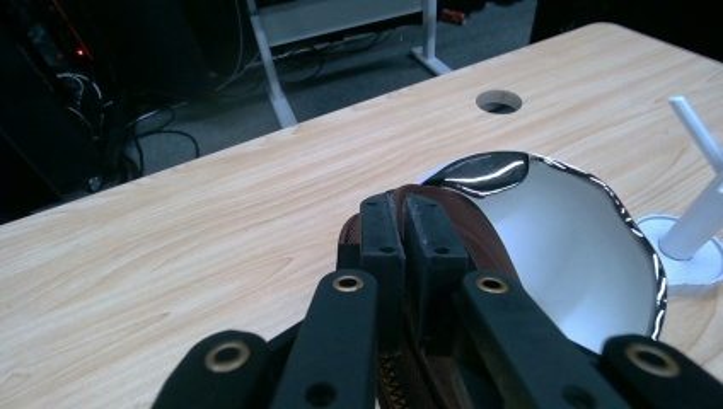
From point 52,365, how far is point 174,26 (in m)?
1.331

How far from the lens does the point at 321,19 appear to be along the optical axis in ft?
5.081

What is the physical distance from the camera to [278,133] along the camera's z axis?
413mm

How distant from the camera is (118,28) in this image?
1.436 meters

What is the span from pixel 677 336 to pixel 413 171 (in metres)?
0.223

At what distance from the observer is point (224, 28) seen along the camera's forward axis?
1.587 metres

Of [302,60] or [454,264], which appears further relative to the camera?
[302,60]

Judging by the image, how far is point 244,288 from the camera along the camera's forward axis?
0.926 ft

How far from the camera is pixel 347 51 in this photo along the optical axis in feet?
6.411

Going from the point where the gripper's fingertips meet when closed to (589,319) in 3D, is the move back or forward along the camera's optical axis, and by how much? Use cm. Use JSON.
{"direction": "forward", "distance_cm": 7.3}

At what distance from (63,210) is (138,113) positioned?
1.590 m

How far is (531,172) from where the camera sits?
19.4 centimetres

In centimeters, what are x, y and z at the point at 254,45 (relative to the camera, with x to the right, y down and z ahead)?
(-49.7, -74.4, 171.5)

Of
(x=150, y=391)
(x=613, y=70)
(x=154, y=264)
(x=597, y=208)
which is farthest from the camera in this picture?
(x=613, y=70)

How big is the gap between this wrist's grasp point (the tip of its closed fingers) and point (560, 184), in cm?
12.3

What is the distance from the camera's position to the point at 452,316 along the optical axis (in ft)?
0.254

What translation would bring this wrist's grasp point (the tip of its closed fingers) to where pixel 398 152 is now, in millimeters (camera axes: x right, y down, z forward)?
(27, -60, 259)

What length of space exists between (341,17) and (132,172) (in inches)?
41.71

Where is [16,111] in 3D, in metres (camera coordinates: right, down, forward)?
(-1.001, -0.270, 1.065)

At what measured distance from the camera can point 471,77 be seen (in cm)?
45.4

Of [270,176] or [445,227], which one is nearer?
[445,227]

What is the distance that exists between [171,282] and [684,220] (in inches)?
14.39

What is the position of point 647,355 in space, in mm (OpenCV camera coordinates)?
(43, 23, 56)

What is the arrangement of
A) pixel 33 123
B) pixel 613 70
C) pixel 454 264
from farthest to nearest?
pixel 33 123
pixel 613 70
pixel 454 264

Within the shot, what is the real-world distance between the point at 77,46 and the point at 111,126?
0.368 metres

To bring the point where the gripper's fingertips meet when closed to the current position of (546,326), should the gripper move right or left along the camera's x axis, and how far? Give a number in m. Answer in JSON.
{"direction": "right", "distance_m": 0.020}

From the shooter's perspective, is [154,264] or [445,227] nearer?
[445,227]
